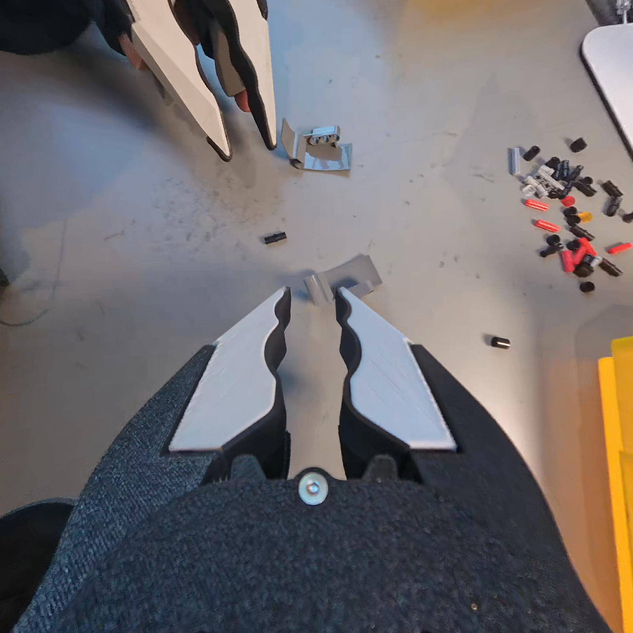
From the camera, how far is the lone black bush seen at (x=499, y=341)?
approx. 7.0 inches

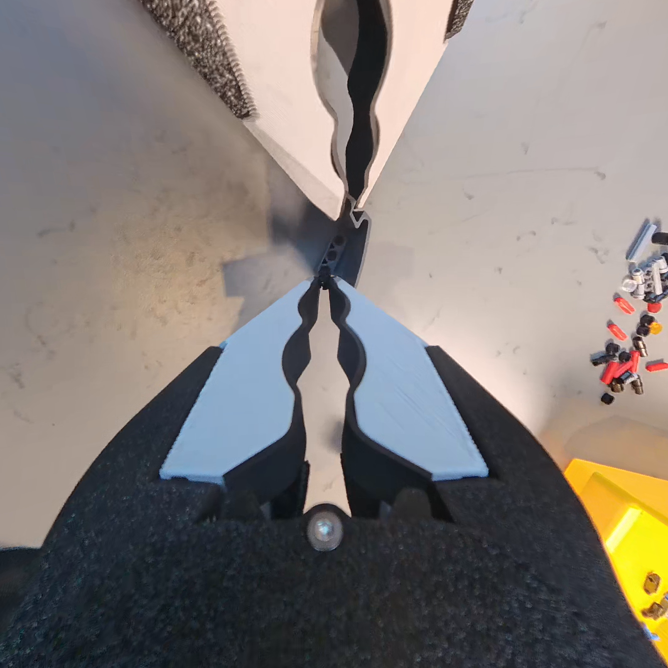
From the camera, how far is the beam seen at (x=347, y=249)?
approx. 6.1 inches

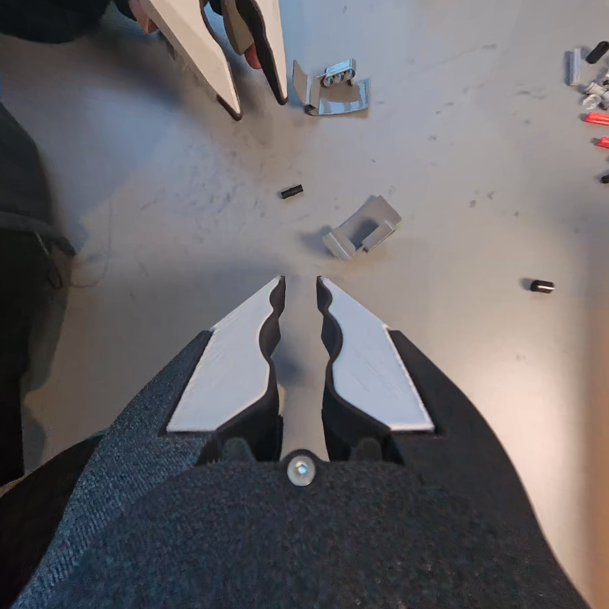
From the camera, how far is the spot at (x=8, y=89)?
approx. 9.3 inches

